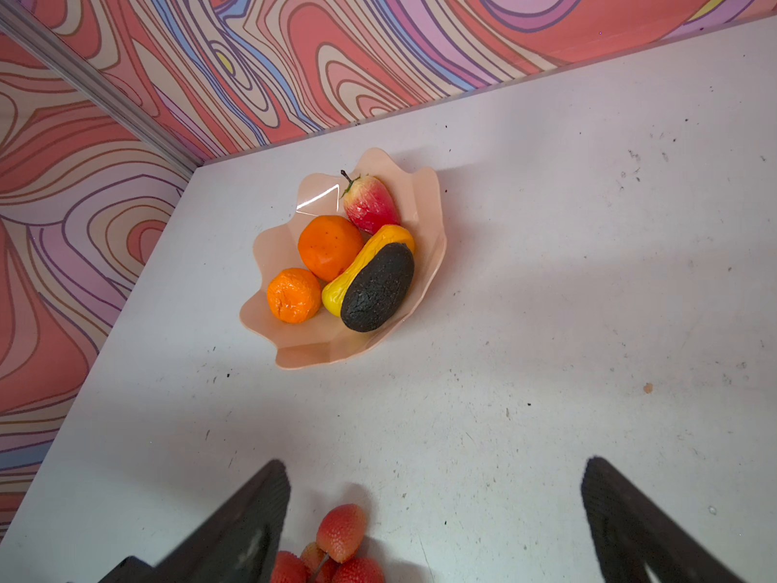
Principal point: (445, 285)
Camera-frame coordinates of the dark avocado (x right, y down, z forward), in inches?
=> -2.2, 0.3, 12.3
